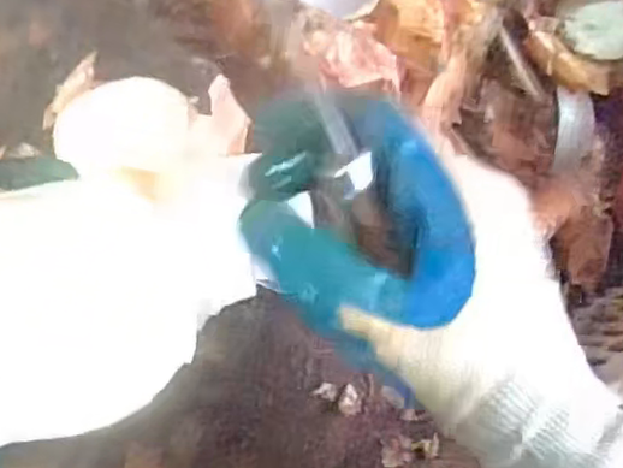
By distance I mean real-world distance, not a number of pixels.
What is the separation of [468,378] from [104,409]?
0.373 ft

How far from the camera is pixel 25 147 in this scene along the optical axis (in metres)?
0.386

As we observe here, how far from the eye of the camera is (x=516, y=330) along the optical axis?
0.261m

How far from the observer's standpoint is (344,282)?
255 millimetres

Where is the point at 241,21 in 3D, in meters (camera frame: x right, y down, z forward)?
(-0.040, -0.124, 0.514)

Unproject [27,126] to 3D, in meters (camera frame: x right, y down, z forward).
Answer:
(-0.126, -0.046, 0.386)

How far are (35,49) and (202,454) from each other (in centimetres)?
19.5

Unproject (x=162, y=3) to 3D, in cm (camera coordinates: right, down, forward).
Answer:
(-9.0, -14.0, 53.9)

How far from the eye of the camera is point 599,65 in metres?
0.593

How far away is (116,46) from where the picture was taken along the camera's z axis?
0.396 metres

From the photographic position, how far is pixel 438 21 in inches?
20.37

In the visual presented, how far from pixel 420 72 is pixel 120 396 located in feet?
1.083

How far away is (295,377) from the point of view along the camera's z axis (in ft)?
1.257

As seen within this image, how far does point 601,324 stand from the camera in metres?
0.547

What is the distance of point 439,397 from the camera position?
0.251m
